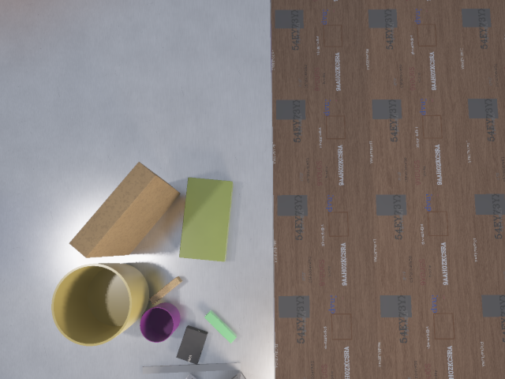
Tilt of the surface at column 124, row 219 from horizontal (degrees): 89
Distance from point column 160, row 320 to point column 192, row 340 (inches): 2.8
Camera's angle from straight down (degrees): 7
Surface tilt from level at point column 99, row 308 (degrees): 0
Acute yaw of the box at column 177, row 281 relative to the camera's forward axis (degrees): 52
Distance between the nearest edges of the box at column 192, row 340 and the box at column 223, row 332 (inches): 0.7
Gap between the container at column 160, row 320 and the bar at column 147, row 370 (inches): 2.1
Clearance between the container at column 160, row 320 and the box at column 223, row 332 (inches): 1.8
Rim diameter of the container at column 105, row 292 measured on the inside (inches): 4.7
